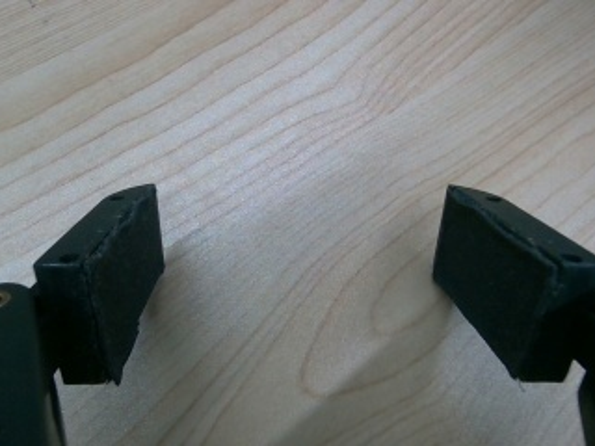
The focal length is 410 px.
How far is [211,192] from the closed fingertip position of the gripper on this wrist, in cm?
2.4

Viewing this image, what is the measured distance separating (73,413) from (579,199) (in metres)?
0.147

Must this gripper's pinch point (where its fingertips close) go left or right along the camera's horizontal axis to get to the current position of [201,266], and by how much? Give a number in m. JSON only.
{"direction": "left", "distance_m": 0.024}

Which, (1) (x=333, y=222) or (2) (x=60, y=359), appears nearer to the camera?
(2) (x=60, y=359)

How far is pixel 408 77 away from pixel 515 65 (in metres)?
0.039

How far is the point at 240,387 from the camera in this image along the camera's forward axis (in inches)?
3.74

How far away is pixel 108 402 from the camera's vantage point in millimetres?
91

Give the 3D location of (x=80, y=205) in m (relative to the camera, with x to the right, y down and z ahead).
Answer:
(-0.061, -0.005, 0.110)

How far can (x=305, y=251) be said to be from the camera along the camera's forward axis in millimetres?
110

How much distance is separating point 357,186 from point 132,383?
0.079 meters

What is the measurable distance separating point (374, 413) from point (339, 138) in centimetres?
7.7

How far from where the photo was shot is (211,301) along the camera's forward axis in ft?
0.336

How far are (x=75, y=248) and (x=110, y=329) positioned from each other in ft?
0.051

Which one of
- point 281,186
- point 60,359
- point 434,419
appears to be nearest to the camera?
point 60,359

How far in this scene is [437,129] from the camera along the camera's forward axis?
0.129 meters

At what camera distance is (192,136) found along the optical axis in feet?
0.400

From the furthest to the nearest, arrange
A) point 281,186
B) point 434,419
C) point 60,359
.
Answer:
point 281,186 > point 434,419 > point 60,359

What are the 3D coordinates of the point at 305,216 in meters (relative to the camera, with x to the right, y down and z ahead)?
(0.002, -0.002, 0.114)

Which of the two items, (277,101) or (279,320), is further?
(277,101)

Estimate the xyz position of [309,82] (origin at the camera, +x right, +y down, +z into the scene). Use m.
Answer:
(0.004, -0.046, 0.133)

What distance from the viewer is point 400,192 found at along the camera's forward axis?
0.391 feet

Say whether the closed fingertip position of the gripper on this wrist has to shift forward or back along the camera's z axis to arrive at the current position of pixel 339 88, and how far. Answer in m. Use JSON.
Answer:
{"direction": "forward", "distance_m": 0.025}

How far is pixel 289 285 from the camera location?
106mm

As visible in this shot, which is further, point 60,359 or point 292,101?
point 292,101

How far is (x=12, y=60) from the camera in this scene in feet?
0.424

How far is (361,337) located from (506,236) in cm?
4.4

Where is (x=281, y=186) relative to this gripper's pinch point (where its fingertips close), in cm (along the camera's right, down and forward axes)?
(-0.3, -0.6, 0.9)
